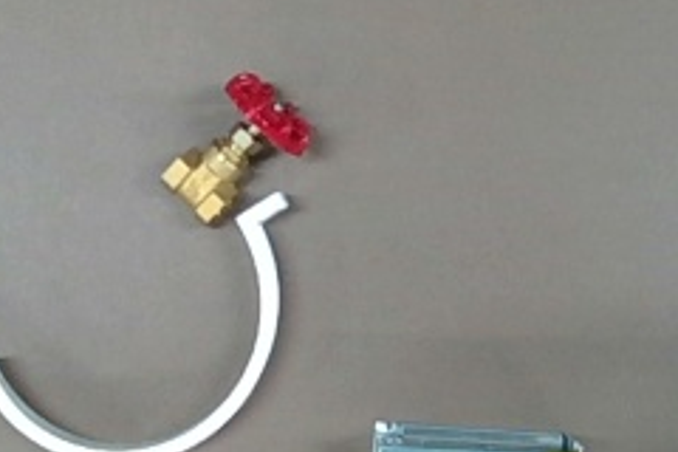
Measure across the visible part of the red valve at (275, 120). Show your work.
Real size ≈ 5.0 cm
Opposite edges: (233, 77), (304, 149)
Size in pixels = √((304 - 233)² + (149 - 77)²) = 101 px
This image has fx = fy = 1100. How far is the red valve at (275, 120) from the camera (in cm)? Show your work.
Distance from the camera = focal length × real size / size in pixels = 1100 × 5.0 / 101 = 54.5 cm
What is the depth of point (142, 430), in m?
0.574
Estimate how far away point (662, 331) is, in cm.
56.4
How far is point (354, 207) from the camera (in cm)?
57.1
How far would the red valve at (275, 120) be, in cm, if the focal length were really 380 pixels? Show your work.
Distance from the camera = focal length × real size / size in pixels = 380 × 5.0 / 101 = 18.8 cm
